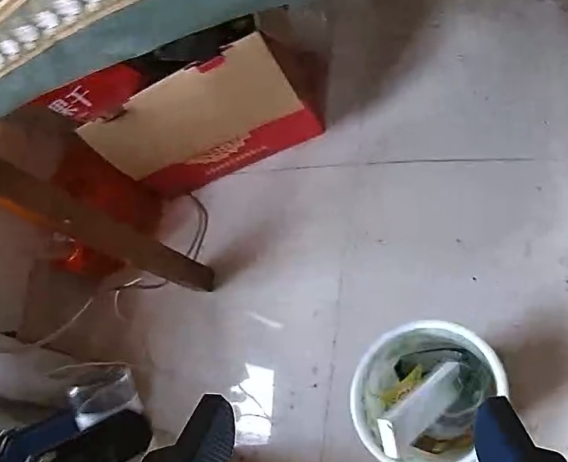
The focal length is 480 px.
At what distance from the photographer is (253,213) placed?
0.91 metres

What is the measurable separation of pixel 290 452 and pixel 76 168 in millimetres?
714

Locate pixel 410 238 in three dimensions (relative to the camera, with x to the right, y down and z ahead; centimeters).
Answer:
(20.3, 1.0, 76.0)

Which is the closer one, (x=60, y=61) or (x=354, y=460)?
(x=60, y=61)

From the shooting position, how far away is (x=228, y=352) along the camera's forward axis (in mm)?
829

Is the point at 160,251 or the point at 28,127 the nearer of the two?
the point at 160,251

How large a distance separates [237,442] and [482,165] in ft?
2.06

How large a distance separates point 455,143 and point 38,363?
0.85 meters

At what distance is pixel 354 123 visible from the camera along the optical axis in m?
0.89

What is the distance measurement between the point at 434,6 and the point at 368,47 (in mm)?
177

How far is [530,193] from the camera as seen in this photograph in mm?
697

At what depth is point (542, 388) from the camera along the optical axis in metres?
0.59

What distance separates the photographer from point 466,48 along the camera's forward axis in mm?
850

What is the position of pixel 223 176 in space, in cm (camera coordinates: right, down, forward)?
(-12.6, -11.2, 98.2)

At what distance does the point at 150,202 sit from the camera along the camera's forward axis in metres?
1.00

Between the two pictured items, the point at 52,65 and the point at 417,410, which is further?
the point at 417,410

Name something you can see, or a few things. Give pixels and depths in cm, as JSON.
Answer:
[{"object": "flat white box", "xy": [418, 403], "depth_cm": 53.0}]

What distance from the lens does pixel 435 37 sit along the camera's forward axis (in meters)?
0.89
